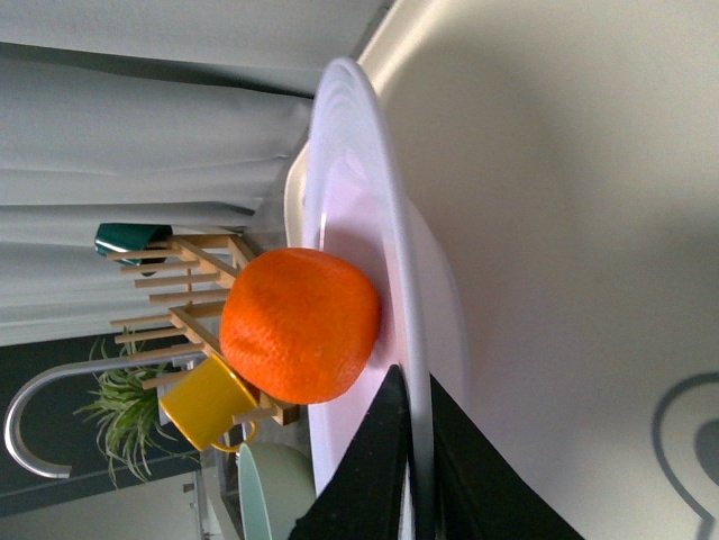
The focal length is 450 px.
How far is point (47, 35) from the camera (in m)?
0.197
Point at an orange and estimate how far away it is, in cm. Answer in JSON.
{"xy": [300, 315], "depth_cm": 14.9}
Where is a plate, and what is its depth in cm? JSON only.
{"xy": [361, 218], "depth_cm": 18.2}
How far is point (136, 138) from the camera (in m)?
0.297
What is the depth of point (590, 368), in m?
0.120
